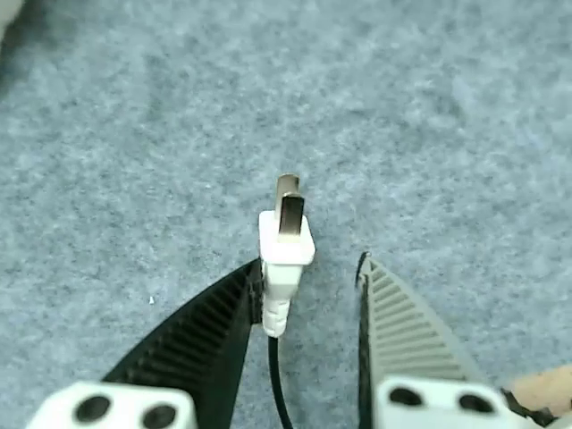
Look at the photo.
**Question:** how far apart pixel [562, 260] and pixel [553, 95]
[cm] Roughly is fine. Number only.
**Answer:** 6

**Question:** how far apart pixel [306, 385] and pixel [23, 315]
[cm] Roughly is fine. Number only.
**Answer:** 11

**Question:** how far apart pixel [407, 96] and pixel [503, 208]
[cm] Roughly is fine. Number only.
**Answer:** 5

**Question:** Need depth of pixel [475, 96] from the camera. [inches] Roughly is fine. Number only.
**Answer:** 4

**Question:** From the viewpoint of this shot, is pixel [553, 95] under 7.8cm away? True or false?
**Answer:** False

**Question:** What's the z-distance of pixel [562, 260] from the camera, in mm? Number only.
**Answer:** 137

